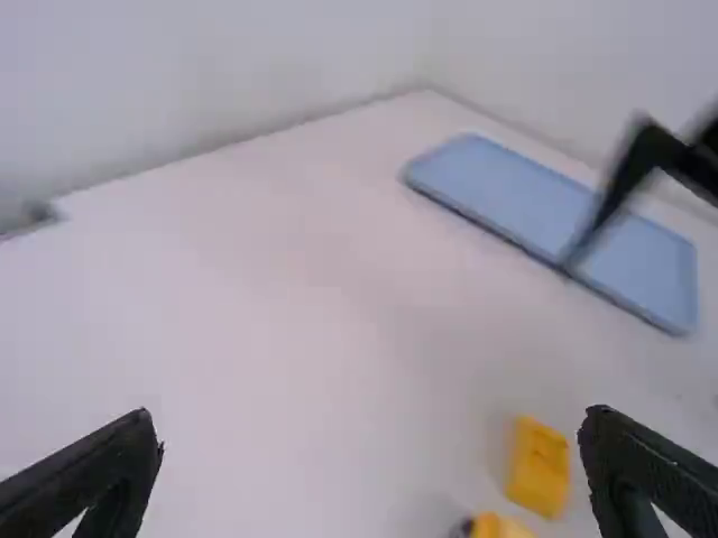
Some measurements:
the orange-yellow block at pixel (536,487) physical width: 0.04 metres
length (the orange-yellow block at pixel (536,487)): 0.05 metres
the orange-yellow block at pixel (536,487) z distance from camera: 0.27 metres
